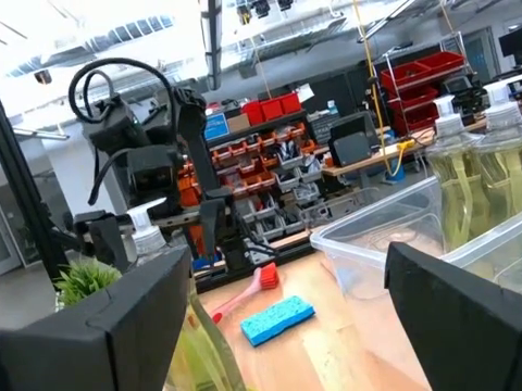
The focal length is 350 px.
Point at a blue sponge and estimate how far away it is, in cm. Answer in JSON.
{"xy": [264, 325], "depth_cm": 51.3}
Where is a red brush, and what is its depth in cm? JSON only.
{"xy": [264, 281], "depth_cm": 66.9}
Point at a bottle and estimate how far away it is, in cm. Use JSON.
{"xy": [450, 151], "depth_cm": 39.2}
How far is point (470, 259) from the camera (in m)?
0.25
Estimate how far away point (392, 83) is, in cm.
500.0
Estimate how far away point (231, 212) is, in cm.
44.5
